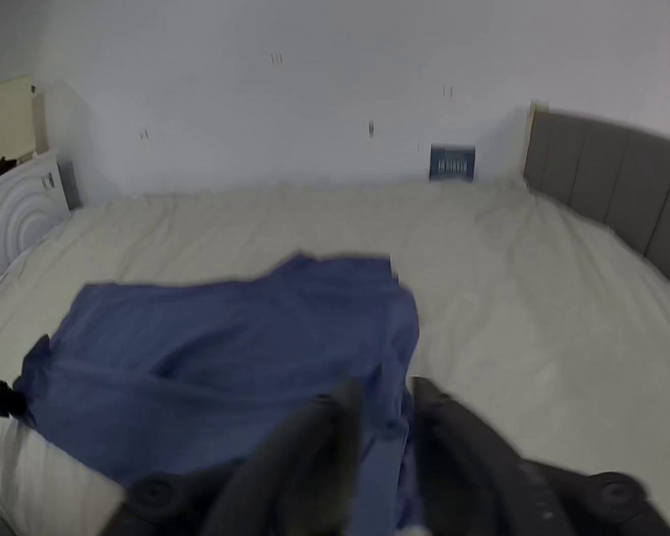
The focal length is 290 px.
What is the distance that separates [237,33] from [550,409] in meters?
1.281

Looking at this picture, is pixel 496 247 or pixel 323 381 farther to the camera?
pixel 496 247

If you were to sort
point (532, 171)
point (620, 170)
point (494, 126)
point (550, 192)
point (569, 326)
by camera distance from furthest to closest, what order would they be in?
1. point (494, 126)
2. point (532, 171)
3. point (550, 192)
4. point (620, 170)
5. point (569, 326)

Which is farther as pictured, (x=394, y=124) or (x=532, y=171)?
(x=394, y=124)

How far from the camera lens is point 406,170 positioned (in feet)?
3.278

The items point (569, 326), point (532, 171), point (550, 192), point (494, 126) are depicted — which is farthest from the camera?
point (494, 126)

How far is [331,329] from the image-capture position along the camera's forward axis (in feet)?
1.161

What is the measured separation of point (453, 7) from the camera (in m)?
0.649

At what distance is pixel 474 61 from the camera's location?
748 millimetres

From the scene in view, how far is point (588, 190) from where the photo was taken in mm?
495

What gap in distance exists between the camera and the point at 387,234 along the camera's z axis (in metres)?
0.561

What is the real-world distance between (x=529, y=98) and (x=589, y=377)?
1046mm

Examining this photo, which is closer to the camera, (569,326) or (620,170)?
(569,326)

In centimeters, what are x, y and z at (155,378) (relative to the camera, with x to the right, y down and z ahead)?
(-22.5, 13.2, 29.5)

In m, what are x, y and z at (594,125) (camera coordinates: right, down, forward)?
(0.628, -0.363, 0.442)

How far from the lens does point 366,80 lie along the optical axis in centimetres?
84.3

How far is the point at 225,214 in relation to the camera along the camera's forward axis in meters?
0.741

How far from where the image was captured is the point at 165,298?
1.417 ft

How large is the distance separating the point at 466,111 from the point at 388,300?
867mm

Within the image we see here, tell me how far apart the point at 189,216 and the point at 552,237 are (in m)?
0.918

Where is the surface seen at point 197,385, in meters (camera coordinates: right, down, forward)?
(-0.166, 0.136, 0.298)

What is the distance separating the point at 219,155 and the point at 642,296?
1.316m

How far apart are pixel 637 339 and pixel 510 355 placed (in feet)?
0.696
